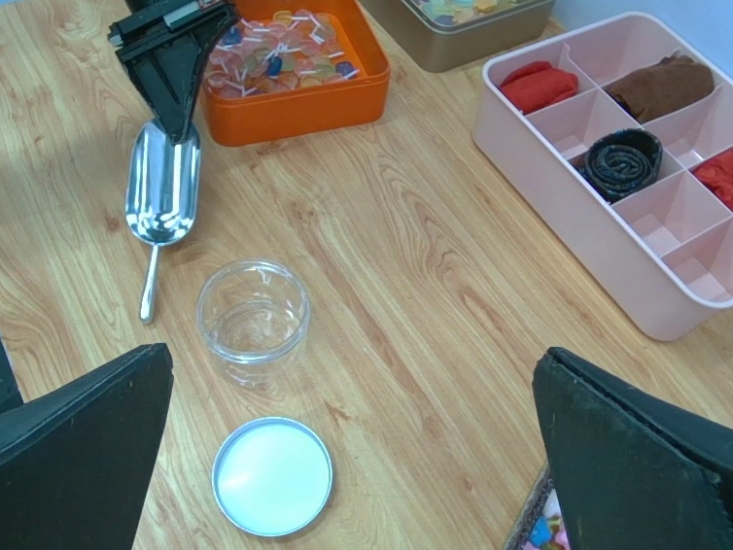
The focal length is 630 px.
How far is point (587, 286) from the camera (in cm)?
57.5
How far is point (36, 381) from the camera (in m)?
0.478
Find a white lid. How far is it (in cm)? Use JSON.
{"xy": [270, 464], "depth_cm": 46.0}
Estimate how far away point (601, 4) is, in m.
0.721
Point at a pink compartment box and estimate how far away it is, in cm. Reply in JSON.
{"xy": [673, 254], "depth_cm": 53.2}
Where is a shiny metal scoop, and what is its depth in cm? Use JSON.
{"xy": [162, 186], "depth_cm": 52.2}
